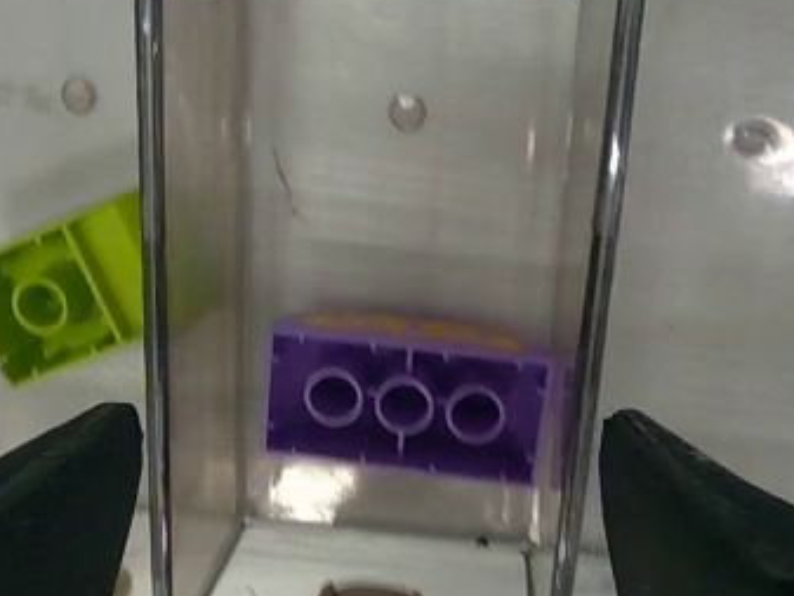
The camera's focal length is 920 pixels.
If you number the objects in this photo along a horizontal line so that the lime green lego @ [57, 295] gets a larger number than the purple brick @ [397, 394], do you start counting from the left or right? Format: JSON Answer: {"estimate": "right"}
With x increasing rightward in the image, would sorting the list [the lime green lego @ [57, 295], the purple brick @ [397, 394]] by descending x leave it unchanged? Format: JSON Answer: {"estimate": "no"}
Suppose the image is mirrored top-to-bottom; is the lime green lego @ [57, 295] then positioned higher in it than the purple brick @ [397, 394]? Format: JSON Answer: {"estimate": "no"}
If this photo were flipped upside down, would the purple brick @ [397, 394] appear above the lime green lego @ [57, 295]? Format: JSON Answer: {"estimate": "yes"}
